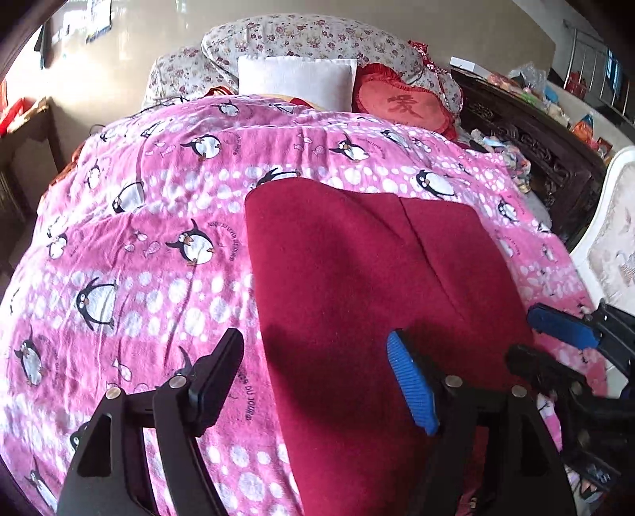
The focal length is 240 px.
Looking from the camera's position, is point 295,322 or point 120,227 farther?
point 120,227

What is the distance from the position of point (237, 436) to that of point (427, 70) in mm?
1251

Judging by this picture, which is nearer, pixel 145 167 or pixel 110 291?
pixel 110 291

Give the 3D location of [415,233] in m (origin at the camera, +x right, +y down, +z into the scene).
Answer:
(0.075, -0.025, 0.171)

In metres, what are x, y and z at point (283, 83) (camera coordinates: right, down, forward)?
(-0.099, -0.566, 0.597)

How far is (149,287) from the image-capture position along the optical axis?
0.184 m

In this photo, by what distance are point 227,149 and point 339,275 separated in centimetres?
21.6

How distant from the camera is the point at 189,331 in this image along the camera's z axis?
0.172 metres

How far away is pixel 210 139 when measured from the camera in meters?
0.250

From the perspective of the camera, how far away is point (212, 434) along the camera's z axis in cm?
12.6

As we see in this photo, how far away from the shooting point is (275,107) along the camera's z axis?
38.3cm

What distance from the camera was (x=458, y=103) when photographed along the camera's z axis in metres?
0.788

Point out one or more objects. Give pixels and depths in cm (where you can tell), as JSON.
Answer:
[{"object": "floral pillow", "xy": [310, 37]}, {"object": "white chair", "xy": [610, 237]}, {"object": "dark red fleece garment", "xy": [358, 278], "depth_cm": 14.8}, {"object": "white pillow", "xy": [296, 80], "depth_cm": 59.7}, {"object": "red heart cushion", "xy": [404, 104], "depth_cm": 68.0}, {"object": "pink penguin blanket", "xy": [138, 237], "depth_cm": 20.7}]

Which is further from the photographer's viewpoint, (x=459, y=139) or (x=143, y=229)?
(x=459, y=139)

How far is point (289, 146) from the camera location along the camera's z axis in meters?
0.275

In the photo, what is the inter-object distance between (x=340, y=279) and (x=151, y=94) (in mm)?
1035

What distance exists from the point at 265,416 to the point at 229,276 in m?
0.121

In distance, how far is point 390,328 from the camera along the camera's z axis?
13.2cm
